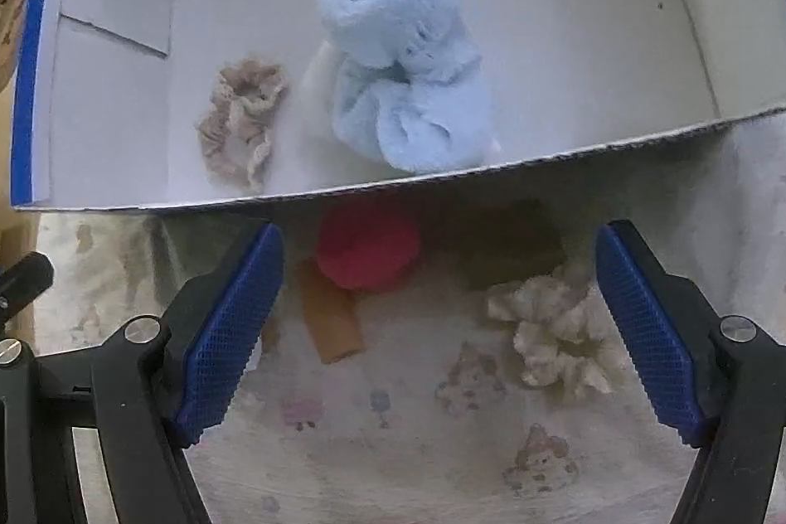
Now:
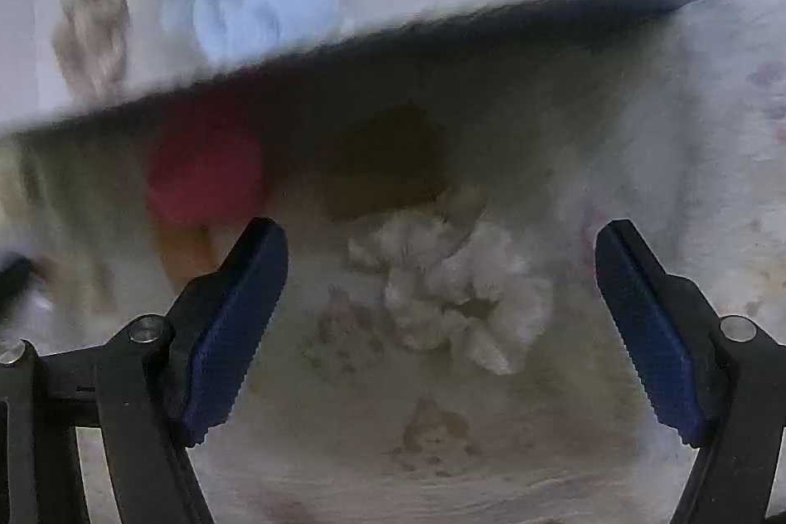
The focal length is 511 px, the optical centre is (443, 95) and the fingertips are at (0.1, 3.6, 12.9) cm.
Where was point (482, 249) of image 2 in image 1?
[595, 303]
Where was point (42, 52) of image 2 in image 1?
[178, 131]
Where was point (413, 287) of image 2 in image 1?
[538, 335]
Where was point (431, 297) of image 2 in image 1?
[553, 341]
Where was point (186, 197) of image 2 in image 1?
[344, 271]
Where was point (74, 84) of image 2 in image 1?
[213, 163]
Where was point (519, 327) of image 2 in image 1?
[619, 360]
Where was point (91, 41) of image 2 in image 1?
[241, 130]
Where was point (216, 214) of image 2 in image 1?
[371, 285]
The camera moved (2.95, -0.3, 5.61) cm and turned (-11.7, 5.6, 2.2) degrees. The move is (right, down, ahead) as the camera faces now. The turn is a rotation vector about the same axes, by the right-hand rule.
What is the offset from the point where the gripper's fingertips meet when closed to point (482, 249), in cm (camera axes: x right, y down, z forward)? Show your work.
Match in image 1: (595, 303)
Lens distortion: too large to triangulate
Depth by eye ≈ 13.0 cm
Right of the camera = (x - centre x) · depth / focal length = (482 - 443) · 13.0 / 511 = 1.0 cm
Down from the camera = (y - centre y) · depth / focal length = (249 - 95) · 13.0 / 511 = 3.9 cm
Offset = (right, down, depth) - fingertips = (1.0, 3.9, 13.0) - (0.1, 3.6, 12.9) = (0.9, 0.3, 0.1) cm
Would the fingertips close on that exact spot? yes
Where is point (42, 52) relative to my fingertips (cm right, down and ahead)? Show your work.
Match in image 1: (178, 131)
Lens distortion: too large to triangulate
Depth by eye ≈ 22.9 cm
Right of the camera ≈ -23.3 cm
Down from the camera ≈ -2.5 cm
Offset = (right, down, depth) - fingertips = (-23.3, -2.5, 22.9) - (0.1, 3.6, 12.9) = (-23.4, -6.1, 10.0) cm
Would the fingertips close on that exact spot? no
